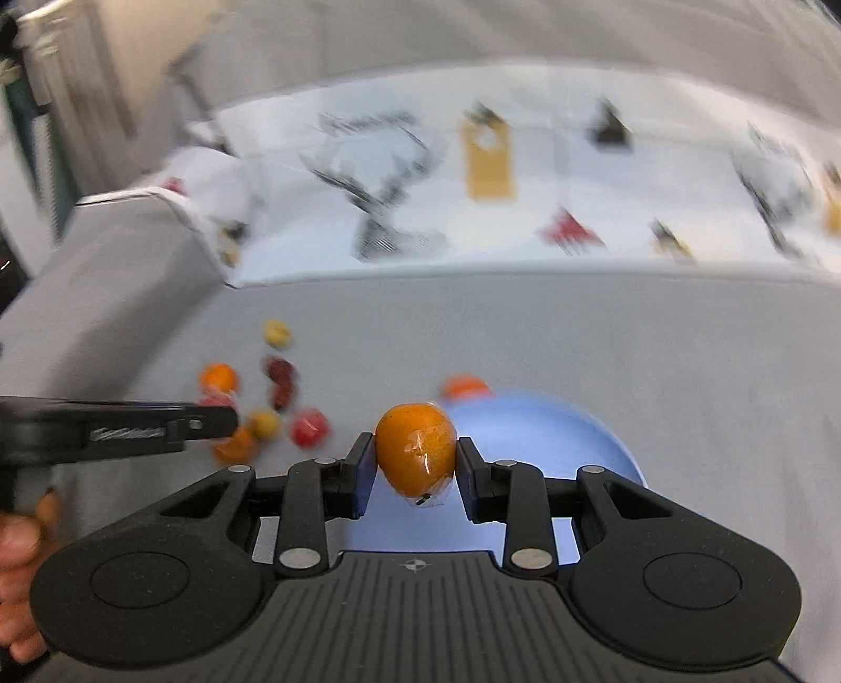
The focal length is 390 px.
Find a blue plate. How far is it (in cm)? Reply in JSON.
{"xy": [544, 432], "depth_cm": 27.4}
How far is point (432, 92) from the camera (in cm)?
44.0
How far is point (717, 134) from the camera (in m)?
0.363
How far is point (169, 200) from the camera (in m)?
0.383
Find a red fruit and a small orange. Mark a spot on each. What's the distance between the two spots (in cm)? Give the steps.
Red fruit: at (310, 427), depth ≈ 30.4 cm
Small orange: at (416, 437), depth ≈ 13.1 cm
Difference in the image plane ≈ 9.0 cm
Depth difference = 30.4 - 13.1 = 17.3 cm
Straight-line distance = √(difference in the image plane² + depth difference²) = √(9.0² + 17.3²) = 19.5 cm
